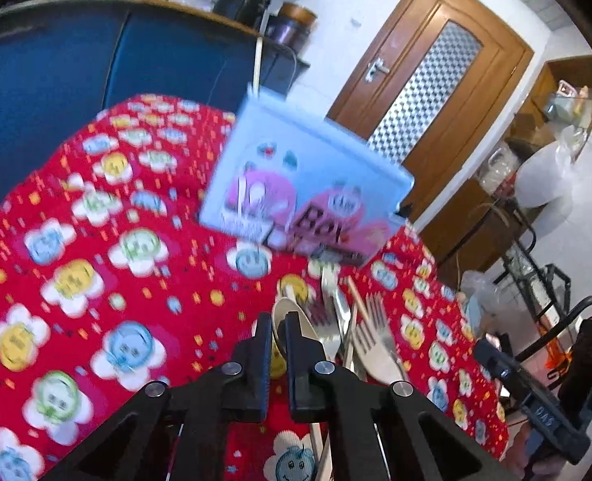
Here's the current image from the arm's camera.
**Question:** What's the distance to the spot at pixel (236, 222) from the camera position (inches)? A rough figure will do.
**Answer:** The camera is 8 inches from the spot at pixel (236, 222).

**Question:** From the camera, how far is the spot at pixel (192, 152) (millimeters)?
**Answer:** Looks like 265 millimeters.

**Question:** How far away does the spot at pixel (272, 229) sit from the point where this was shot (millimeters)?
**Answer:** Somewhere near 206 millimeters.

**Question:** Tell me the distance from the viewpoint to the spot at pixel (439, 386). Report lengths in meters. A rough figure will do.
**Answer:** Estimated at 0.19 meters.

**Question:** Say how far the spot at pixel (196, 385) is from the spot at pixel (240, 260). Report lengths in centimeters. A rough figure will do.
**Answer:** Just about 13 centimeters.

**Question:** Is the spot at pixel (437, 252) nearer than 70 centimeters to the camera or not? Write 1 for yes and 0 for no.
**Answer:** 0

